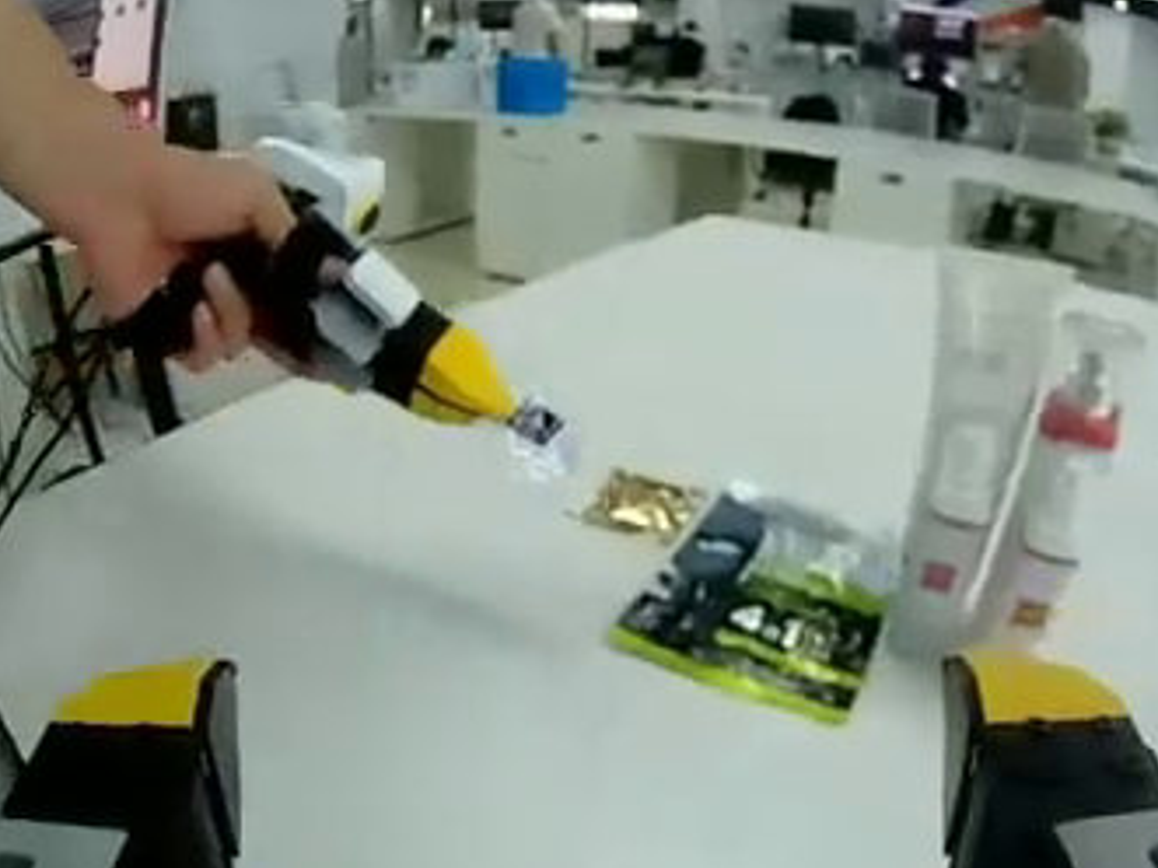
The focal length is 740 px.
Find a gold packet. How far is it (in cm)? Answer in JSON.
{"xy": [638, 505], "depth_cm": 44.2}
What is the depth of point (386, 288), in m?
0.311
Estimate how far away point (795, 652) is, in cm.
31.9
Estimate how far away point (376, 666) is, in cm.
31.0
